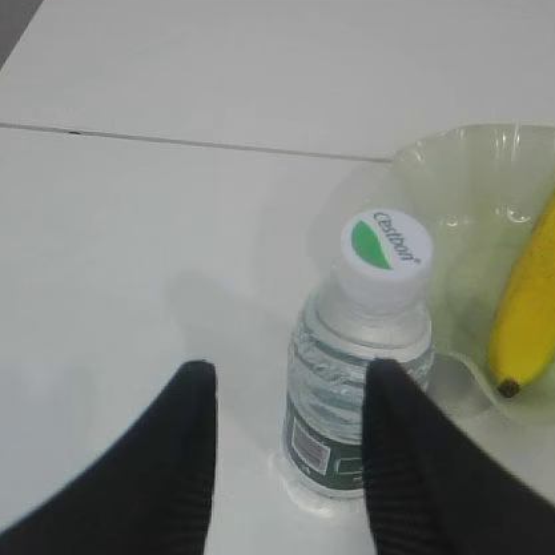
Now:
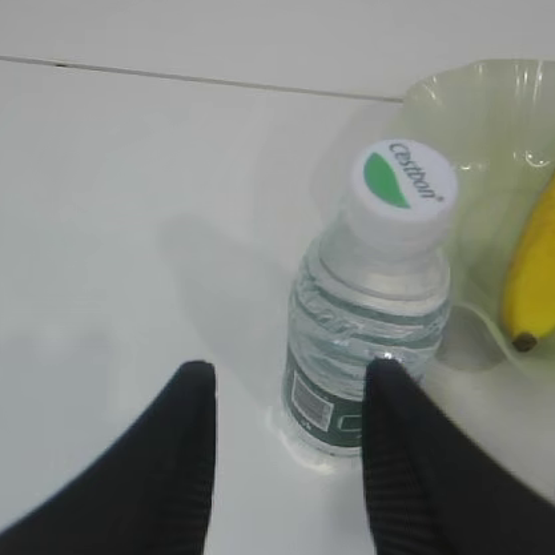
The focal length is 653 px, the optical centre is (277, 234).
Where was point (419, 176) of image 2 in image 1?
[399, 241]
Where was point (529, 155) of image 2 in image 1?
[510, 211]
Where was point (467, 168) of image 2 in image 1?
[454, 224]
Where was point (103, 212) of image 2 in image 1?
[113, 269]
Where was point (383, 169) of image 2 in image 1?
[368, 235]
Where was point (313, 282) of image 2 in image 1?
[309, 334]
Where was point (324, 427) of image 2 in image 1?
[322, 471]
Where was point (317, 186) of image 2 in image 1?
[313, 243]
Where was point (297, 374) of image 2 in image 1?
[296, 421]
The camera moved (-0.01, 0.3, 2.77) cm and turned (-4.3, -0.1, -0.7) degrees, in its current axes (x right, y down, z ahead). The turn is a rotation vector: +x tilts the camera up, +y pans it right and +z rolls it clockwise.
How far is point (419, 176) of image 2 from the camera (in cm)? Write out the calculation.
In image 1: (399, 241)
Lens distortion: small
With the camera's turn undone = (399, 241) rotated by (4.3, 0.1, 0.7) degrees = (401, 193)
Shift in x = 401 − 419 = -18 px
Pixels from centre = 401 − 277 = 124 px
Depth = (focal length × move right − pixels from centre × move ahead) / shift = (653 × (-0.01) − 124 × 2.77) / (-18) = (-6.53 − 343.48) / (-18) = -350.01 / (-18) = 19.4 cm
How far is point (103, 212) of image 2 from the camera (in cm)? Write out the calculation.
In image 1: (113, 269)
Lens distortion: small
With the camera's turn undone = (113, 269) rotated by (4.3, 0.1, 0.7) degrees = (114, 218)
Shift in x = 114 − 103 = 11 px
Pixels from centre = 114 − 277 = -163 px
Depth = (focal length × move right − pixels from centre × move ahead) / shift = (653 × (-0.01) − (-163) × 2.77) / 11 = (-6.53 − (-451.51)) / 11 = 444.98 / 11 = 40.5 cm
